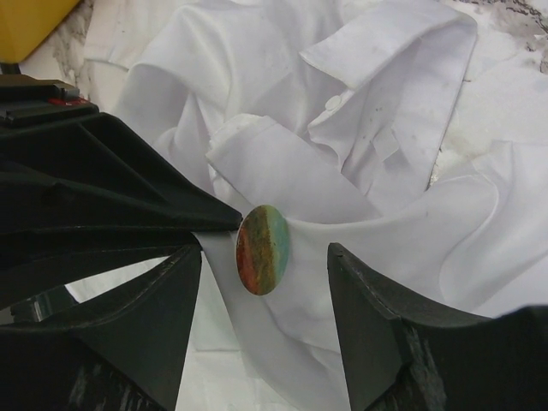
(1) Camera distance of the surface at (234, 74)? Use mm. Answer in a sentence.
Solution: It's 200mm away.
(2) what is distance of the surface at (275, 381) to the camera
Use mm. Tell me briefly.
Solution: Maybe 172mm.
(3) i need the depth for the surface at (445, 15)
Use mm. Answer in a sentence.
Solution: It's 225mm away.
